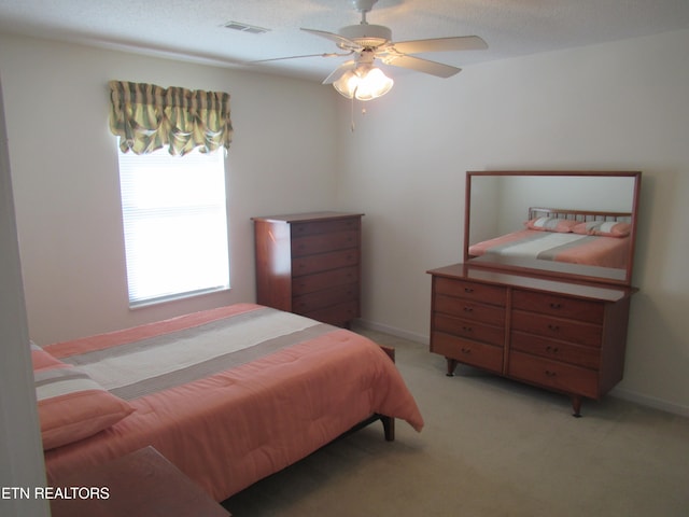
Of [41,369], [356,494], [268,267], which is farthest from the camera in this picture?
[268,267]

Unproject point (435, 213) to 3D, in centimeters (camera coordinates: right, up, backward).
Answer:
(80, 39, -439)

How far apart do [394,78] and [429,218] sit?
130 cm

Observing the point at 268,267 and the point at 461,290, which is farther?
the point at 268,267

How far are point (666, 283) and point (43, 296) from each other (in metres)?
4.07

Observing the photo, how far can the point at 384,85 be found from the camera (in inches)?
100

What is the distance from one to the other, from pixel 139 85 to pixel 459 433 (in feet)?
10.4

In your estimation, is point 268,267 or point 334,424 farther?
point 268,267

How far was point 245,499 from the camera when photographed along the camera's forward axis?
2.41 meters

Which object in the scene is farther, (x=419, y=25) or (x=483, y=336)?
(x=483, y=336)

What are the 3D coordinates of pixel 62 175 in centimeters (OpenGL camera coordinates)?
(-186, 55, -332)

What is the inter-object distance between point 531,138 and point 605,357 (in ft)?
5.42

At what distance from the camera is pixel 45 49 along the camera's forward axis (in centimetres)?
317

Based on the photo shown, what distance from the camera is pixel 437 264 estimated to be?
174 inches

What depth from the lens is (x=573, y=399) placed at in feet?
10.6

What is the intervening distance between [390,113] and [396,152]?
0.36 m

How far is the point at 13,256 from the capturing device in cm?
54

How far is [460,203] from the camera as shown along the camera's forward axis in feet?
13.8

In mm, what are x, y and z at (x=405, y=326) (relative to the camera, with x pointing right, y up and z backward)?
(577, -648, -4750)

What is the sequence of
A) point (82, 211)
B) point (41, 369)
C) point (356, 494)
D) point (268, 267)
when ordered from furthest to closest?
1. point (268, 267)
2. point (82, 211)
3. point (356, 494)
4. point (41, 369)

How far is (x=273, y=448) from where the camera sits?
7.40 feet

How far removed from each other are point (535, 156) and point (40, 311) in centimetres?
363

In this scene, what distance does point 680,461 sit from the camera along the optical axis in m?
2.74
